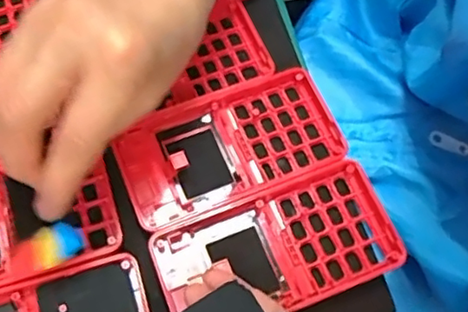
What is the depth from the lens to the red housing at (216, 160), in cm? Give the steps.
Opposite edges: (125, 185), (330, 112)
Actual size across the view: about 12.2 cm
Size in the image = sqrt((330 - 125)^2 + (185 - 112)^2) = 218 px
Focal length: about 590 px
Depth = focal length * actual size / size in the image = 590 * 12.2 / 218 = 33.0 cm
